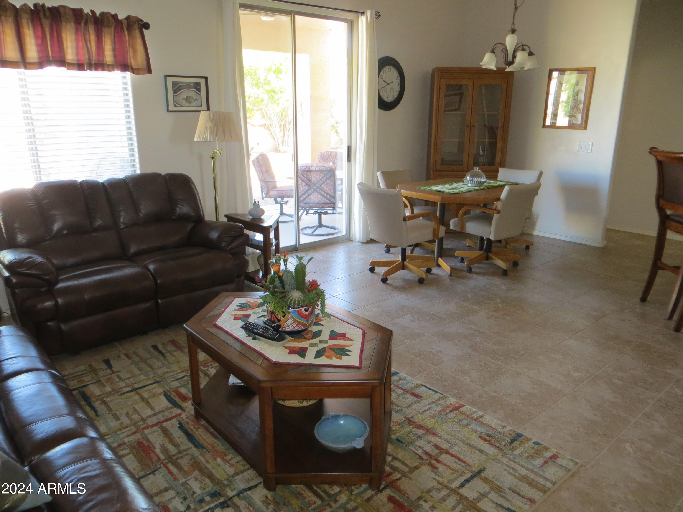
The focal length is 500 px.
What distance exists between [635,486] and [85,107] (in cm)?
418

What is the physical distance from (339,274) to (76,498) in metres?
3.46

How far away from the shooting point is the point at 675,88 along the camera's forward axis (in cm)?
562

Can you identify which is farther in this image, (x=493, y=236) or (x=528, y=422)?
(x=493, y=236)

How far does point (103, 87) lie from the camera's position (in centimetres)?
389

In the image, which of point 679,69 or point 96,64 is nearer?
point 96,64

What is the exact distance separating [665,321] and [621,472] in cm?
199

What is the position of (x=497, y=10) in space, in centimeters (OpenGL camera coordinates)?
(191, 301, -612)

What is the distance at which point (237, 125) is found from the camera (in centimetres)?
451

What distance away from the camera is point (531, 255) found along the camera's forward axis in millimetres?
5336

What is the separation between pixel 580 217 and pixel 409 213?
221 cm

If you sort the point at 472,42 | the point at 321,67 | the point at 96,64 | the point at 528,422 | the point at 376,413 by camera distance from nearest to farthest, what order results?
1. the point at 376,413
2. the point at 528,422
3. the point at 96,64
4. the point at 321,67
5. the point at 472,42

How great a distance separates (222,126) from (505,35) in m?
4.01

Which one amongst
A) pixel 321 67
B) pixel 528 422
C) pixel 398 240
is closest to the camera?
pixel 528 422

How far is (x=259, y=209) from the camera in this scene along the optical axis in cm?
422

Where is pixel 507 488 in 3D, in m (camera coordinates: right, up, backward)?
(0.67, -0.94, -2.02)

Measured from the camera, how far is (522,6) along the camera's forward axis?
585 centimetres

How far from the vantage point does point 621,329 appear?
3521 mm

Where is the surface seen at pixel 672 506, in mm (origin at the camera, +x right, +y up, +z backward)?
(1280, -970, -1933)

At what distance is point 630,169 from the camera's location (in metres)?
6.12

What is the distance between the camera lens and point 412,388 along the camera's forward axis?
2.74 m

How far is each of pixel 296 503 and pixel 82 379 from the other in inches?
62.2

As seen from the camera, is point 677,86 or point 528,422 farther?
point 677,86
